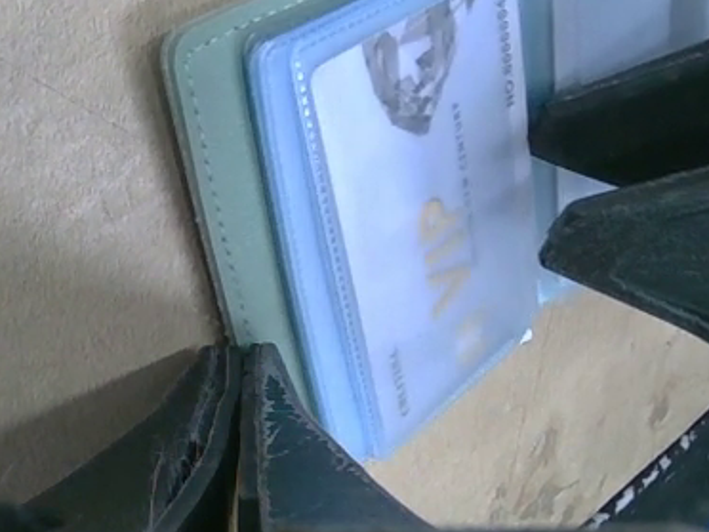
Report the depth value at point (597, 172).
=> 181 millimetres.
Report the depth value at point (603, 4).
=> 178 millimetres.
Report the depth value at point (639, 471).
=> 312 millimetres.
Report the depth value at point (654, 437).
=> 311 millimetres.
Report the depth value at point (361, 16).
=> 133 millimetres.
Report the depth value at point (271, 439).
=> 96 millimetres.
